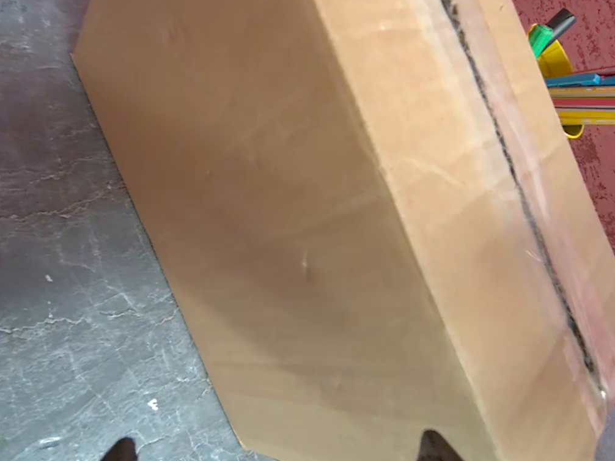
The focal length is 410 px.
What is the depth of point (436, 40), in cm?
12.6
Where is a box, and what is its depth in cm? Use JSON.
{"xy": [268, 175], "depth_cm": 13.4}
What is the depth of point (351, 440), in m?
0.152
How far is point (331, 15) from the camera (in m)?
0.102
